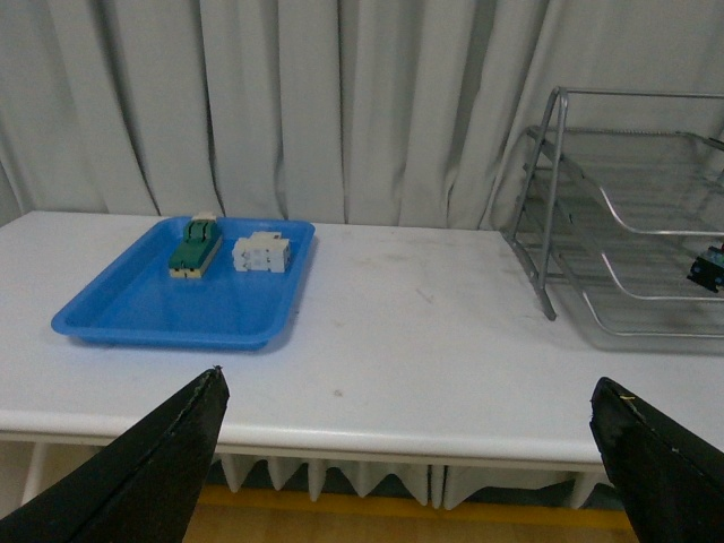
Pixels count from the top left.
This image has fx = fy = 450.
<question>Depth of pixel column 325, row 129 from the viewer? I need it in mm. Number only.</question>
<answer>668</answer>
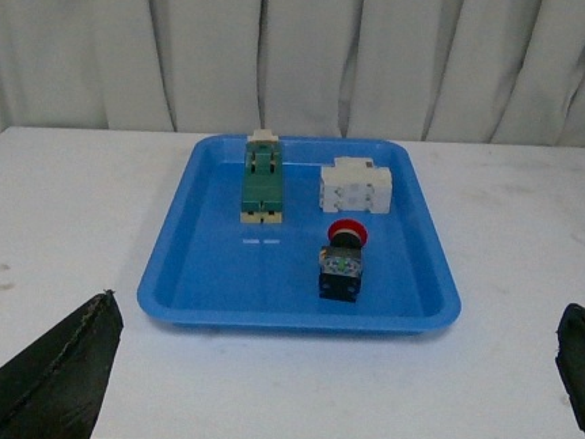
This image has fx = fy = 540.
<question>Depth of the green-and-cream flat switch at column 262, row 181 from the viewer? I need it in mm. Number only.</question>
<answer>588</answer>
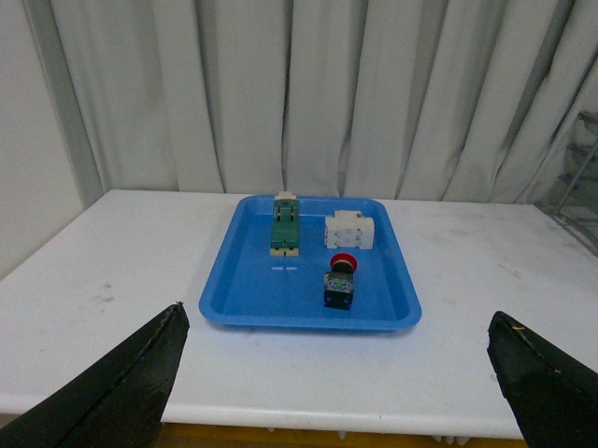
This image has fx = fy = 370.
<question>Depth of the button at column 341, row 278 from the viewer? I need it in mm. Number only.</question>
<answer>478</answer>
